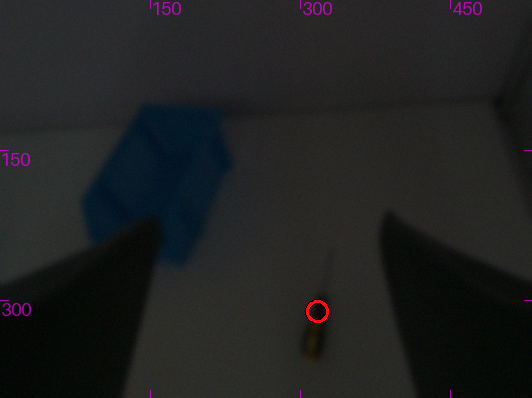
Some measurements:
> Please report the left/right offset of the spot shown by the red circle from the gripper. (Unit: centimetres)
Right by 6.0 centimetres.
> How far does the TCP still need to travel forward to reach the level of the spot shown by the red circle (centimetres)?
Roughly 10.4 centimetres.
